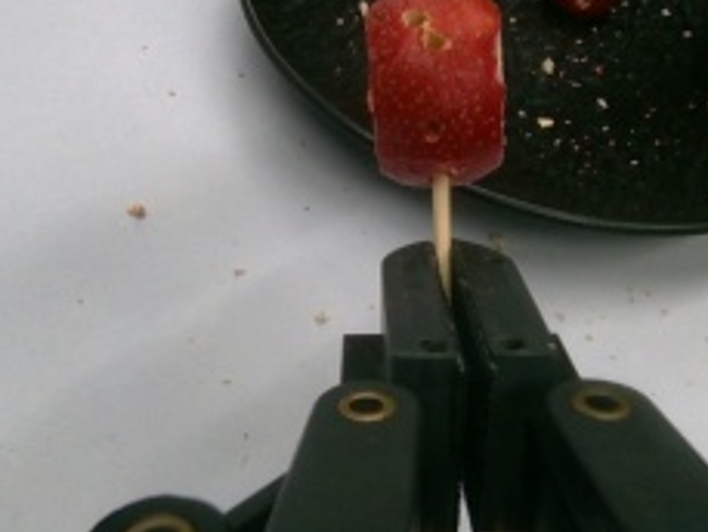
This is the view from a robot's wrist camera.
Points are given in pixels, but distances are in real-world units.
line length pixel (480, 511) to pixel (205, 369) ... 8.8 cm
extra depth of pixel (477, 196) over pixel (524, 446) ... 8.9 cm
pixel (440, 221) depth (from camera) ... 10.1 cm
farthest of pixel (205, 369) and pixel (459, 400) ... pixel (205, 369)
